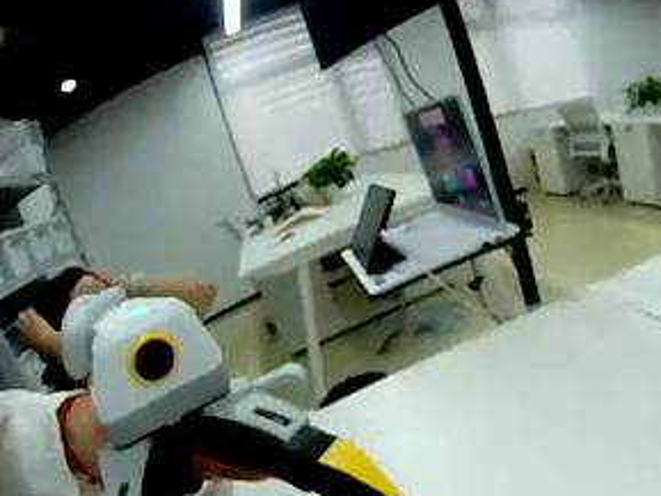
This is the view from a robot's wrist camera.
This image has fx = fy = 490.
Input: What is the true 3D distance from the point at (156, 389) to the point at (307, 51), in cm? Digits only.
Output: 460.1
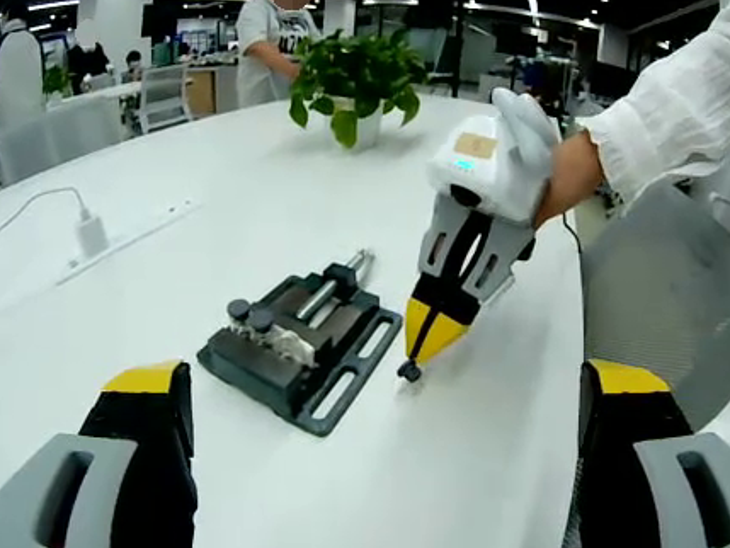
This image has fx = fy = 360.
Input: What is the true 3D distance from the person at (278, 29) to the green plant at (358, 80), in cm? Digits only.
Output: 105.2
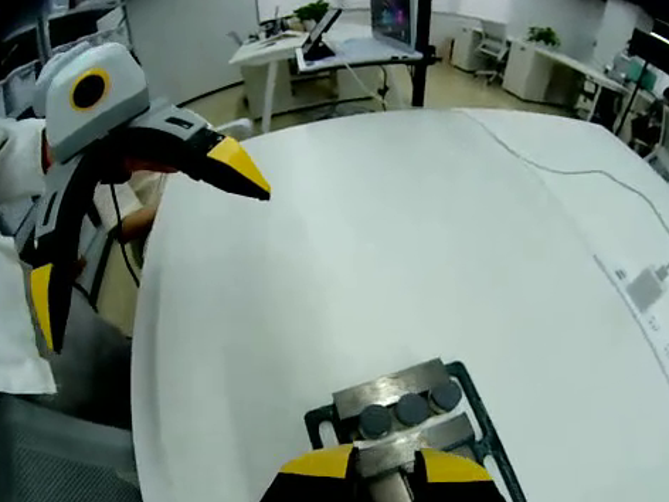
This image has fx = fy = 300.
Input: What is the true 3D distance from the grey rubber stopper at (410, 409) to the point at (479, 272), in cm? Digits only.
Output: 18.5
